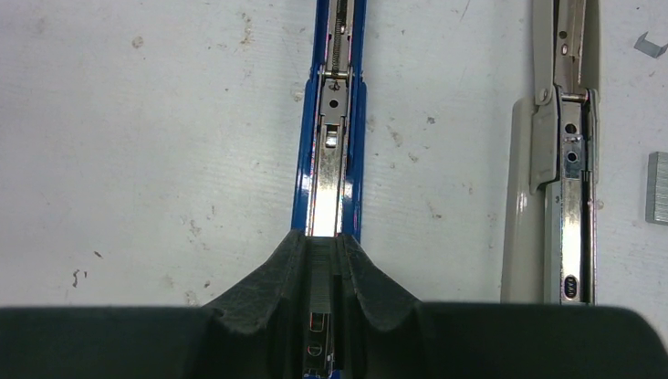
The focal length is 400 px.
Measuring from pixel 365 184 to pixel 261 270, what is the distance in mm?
111

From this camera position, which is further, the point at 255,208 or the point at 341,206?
the point at 255,208

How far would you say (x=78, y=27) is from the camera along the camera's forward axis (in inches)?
8.65

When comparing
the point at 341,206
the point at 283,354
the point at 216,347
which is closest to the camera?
the point at 216,347

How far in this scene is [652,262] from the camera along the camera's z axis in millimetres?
196

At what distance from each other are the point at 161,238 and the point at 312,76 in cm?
11.3

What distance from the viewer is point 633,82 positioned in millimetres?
210

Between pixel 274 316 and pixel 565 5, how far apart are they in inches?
7.98

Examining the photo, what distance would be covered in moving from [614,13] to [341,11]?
0.151 metres

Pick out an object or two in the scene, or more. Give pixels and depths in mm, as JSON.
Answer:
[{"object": "blue stapler", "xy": [333, 169], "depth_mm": 177}, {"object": "grey stapler", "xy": [565, 183], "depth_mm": 176}]

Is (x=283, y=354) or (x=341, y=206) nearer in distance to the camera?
(x=283, y=354)

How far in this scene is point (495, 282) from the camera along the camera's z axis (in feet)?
0.644

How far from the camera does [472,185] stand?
0.203m

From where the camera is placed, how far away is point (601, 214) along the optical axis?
0.657ft

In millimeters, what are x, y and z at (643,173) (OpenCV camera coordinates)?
(159, -8, 203)

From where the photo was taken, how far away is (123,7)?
0.725ft

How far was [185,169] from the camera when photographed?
20.7 centimetres

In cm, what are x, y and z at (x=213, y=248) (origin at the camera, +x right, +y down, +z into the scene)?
(-6.1, 3.0, 20.1)
